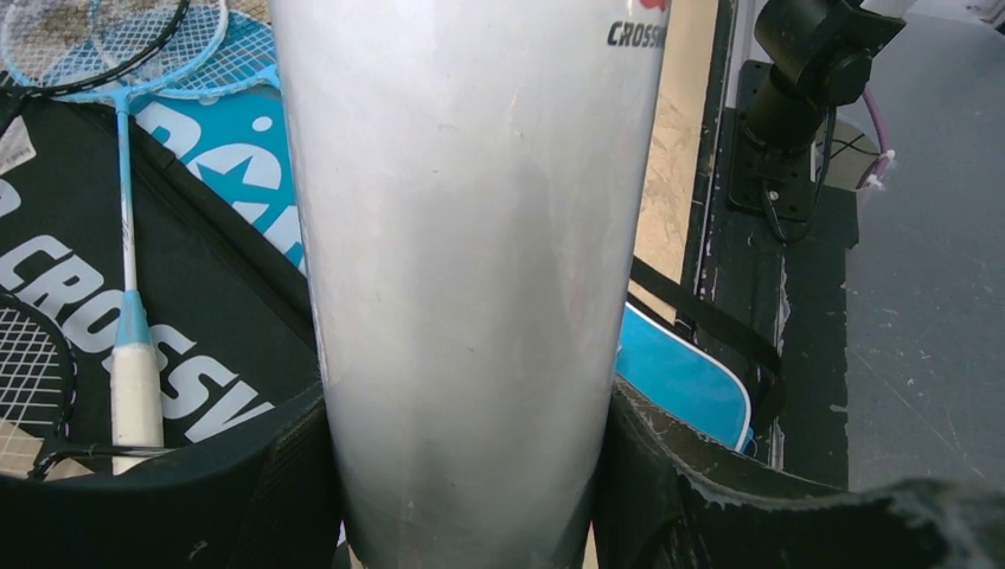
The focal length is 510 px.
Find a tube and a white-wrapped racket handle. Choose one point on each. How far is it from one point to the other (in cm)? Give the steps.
Tube: pixel (469, 106), depth: about 6.1 cm
White-wrapped racket handle: pixel (138, 415), depth: about 32.0 cm
Difference across the image: about 25.3 cm
Depth difference = 32.0 - 6.1 = 25.9 cm
Straight-line distance = sqrt(difference across the image^2 + depth difference^2) = sqrt(25.3^2 + 25.9^2) = 36.2 cm
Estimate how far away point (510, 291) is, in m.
0.072
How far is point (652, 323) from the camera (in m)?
0.374
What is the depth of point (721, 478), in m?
0.071
